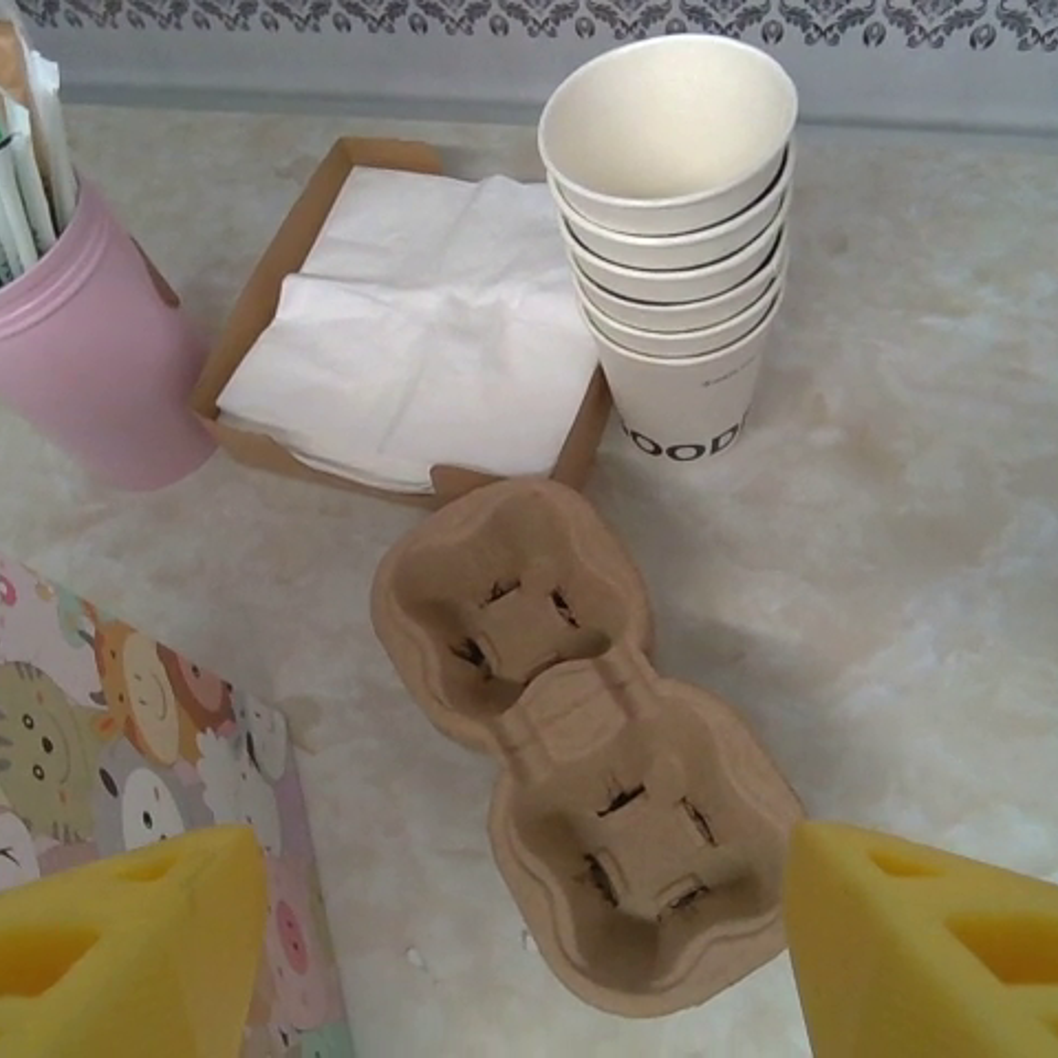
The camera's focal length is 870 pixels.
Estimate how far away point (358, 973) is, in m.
0.373
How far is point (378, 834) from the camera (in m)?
0.398
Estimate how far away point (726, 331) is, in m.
0.337
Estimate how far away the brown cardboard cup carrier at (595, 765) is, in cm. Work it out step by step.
True size ≈ 21.6 cm
Endpoints: (429, 516), (739, 980)
Size in the image = √((739 − 429)² + (980 − 516)²) = 558 px
Depth = focal length × true size / size in the image = 870 × 21.6 / 558 = 33.7 cm
